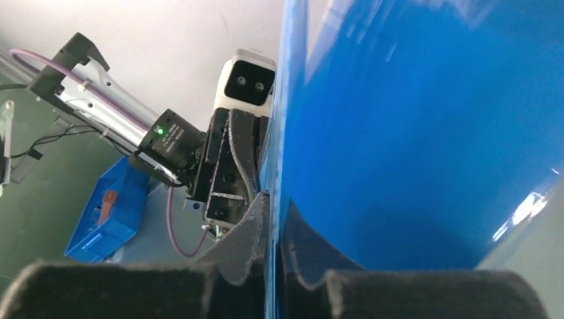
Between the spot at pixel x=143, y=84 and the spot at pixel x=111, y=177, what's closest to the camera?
The spot at pixel x=143, y=84.

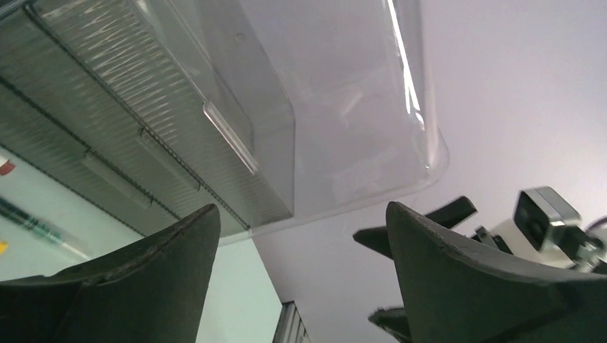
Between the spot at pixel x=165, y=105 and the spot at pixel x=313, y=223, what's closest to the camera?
The spot at pixel x=165, y=105.

